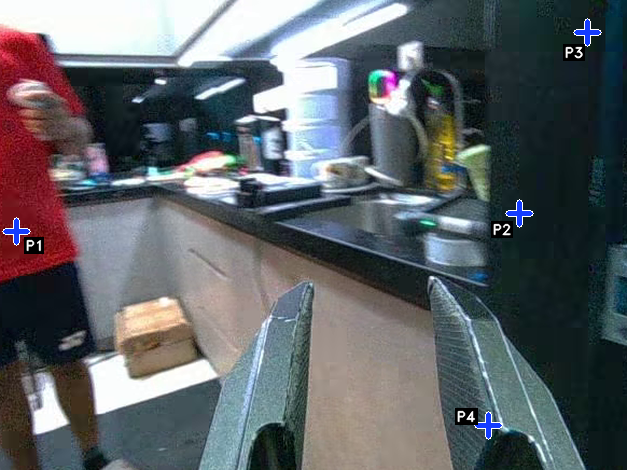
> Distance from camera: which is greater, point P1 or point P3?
Point P1
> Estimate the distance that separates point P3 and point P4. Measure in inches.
Roughly 11.6 inches
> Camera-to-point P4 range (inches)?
Roughly 2.6 inches
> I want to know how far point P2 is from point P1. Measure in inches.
Roughly 40.8 inches
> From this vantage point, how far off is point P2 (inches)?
Roughly 13.0 inches
